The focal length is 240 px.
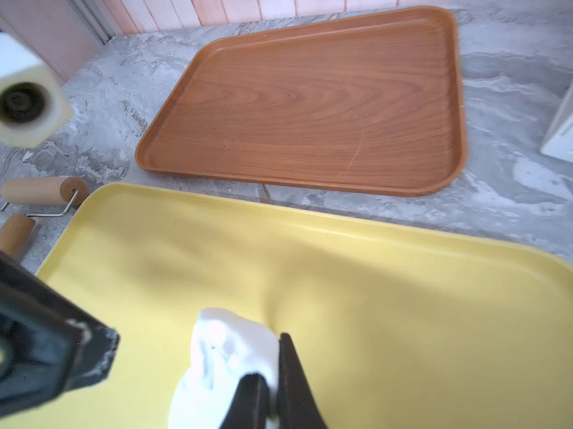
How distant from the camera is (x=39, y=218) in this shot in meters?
0.272

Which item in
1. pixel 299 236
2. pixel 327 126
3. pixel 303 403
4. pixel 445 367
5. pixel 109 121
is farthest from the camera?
pixel 109 121

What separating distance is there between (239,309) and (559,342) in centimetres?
17.1

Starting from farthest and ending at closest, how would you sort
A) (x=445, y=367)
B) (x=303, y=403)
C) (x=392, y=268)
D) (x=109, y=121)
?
(x=109, y=121) > (x=392, y=268) > (x=445, y=367) > (x=303, y=403)

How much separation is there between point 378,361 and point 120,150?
0.347 meters

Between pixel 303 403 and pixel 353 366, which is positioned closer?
pixel 303 403

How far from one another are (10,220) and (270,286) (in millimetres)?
307

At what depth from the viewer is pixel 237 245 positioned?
19.1 centimetres

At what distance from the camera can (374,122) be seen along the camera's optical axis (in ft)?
0.714

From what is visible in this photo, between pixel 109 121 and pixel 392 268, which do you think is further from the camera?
pixel 109 121

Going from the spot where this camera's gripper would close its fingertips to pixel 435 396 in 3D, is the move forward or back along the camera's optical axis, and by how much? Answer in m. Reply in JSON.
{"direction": "forward", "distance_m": 0.029}

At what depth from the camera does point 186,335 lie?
0.547ft

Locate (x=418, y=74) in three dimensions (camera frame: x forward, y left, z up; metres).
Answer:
(0.233, -0.124, 0.124)

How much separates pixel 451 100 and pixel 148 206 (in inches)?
11.37

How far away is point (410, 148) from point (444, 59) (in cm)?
10.8

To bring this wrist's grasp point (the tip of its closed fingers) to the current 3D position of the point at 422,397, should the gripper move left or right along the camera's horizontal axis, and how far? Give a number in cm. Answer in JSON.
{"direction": "right", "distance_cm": 7.3}

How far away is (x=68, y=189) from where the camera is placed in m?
0.253

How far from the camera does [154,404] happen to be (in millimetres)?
151

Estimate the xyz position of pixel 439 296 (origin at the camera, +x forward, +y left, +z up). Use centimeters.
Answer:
(14.5, -8.8, -4.4)

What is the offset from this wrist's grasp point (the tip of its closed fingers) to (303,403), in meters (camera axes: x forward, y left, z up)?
(-0.029, -0.009, 0.001)

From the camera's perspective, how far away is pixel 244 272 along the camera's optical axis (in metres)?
0.179

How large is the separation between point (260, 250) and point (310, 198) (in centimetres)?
5.7

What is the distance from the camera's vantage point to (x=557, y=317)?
0.129 metres

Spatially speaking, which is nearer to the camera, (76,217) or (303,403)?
(303,403)

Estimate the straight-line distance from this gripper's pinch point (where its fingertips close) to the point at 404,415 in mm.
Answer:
82

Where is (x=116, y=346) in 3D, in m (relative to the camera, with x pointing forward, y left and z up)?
(0.088, 0.064, -0.047)

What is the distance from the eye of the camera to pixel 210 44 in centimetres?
35.4
